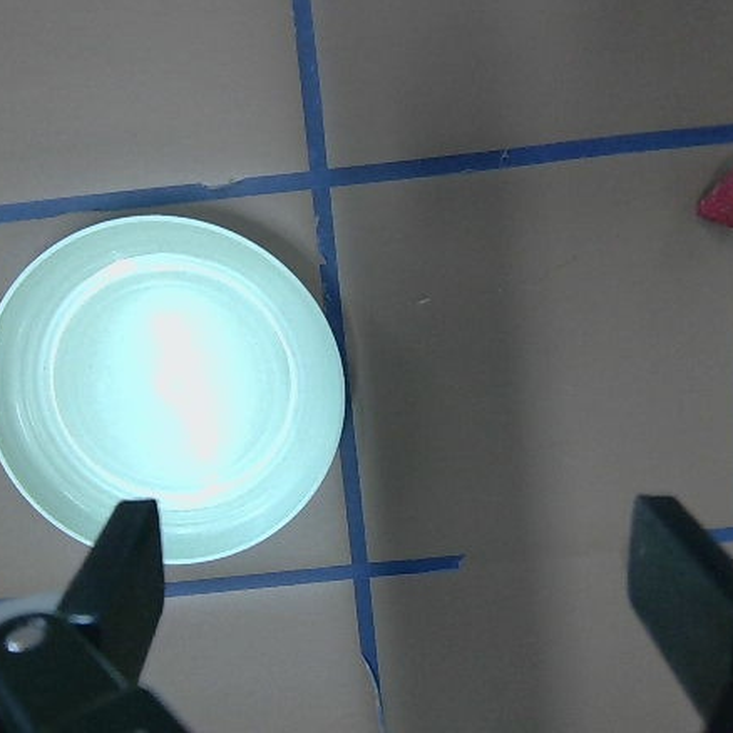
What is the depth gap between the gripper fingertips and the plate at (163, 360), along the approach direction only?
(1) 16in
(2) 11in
(2) 11in
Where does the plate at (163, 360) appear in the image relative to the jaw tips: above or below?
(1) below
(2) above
(2) above
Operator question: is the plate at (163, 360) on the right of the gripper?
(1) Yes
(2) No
(2) No
